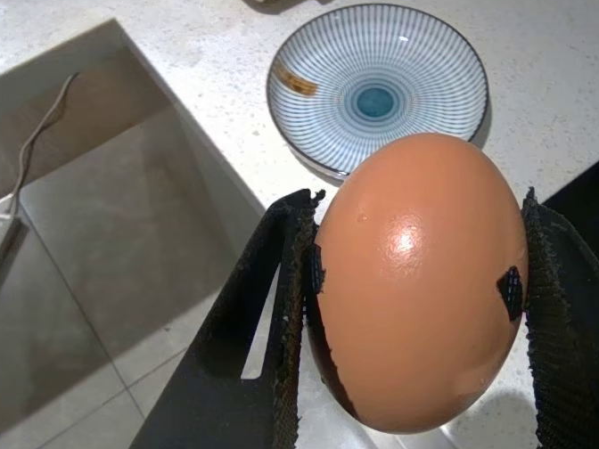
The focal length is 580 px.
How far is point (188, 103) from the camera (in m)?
0.501
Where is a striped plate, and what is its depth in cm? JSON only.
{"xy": [376, 79], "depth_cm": 50.3}
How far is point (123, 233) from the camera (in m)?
1.381
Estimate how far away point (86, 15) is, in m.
0.543
